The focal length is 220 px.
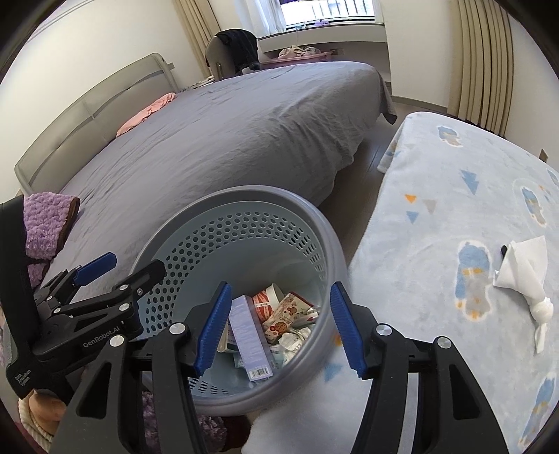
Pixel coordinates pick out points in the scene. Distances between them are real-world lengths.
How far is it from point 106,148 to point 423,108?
2.682 meters

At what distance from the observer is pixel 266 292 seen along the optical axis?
0.392 meters

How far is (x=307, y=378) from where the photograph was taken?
0.134 meters

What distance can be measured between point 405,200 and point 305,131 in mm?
326

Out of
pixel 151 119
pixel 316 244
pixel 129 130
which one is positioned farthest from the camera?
pixel 129 130

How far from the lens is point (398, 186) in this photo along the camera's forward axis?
0.770ft

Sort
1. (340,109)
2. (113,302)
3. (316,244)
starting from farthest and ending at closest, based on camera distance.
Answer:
(340,109) → (316,244) → (113,302)

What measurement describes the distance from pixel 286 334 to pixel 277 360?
2.21 inches

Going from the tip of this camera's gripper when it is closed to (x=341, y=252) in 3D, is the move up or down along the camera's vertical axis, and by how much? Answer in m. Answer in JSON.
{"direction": "up", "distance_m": 0.024}

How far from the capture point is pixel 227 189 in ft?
0.925

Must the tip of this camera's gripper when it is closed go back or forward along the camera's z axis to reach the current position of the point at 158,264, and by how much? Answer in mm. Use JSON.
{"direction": "forward", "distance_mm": 22}

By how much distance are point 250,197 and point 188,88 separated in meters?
2.535

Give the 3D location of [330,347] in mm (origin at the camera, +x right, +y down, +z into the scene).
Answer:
(38, 83, 146)

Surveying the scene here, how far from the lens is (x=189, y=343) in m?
0.071

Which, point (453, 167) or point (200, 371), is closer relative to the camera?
point (200, 371)

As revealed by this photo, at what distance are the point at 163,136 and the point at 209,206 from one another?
500 mm

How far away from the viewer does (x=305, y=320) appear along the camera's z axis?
374 mm

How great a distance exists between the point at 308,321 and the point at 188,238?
0.850 ft

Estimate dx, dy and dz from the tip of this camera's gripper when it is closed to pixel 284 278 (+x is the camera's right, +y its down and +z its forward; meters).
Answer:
(0.005, 0.039, 0.266)

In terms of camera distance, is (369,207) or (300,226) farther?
(369,207)

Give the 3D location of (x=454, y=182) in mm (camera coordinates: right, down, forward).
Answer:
(239, -78, 216)

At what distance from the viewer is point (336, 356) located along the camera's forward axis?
0.145m

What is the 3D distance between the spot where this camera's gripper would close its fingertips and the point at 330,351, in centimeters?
6.7

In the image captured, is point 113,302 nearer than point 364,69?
Yes

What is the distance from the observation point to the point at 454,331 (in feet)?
0.408

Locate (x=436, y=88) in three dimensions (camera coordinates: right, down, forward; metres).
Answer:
(1.244, -1.207, 1.052)

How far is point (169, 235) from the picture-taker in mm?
280
